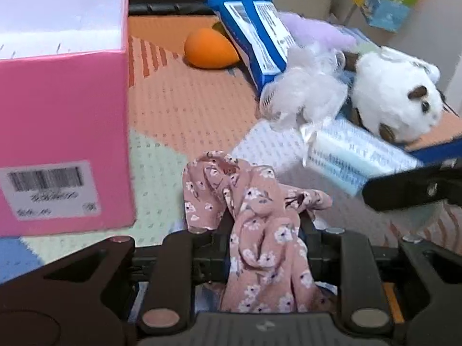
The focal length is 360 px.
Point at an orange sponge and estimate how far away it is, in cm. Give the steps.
Location: (209, 49)
Endpoints: (183, 47), (235, 47)
Apparent size = 235 - 183 = 52 px
True size: about 5.0 cm
Distance = focal length * true size / apparent size = 360 * 5.0 / 52 = 34.6 cm
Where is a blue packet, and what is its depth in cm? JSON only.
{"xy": [253, 32], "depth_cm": 33.8}
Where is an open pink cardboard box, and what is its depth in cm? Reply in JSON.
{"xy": [19, 124], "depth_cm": 12.3}
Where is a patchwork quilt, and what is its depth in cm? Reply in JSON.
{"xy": [182, 105], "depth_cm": 29.6}
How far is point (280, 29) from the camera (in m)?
0.359
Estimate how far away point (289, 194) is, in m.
0.128
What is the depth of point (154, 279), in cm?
7.6
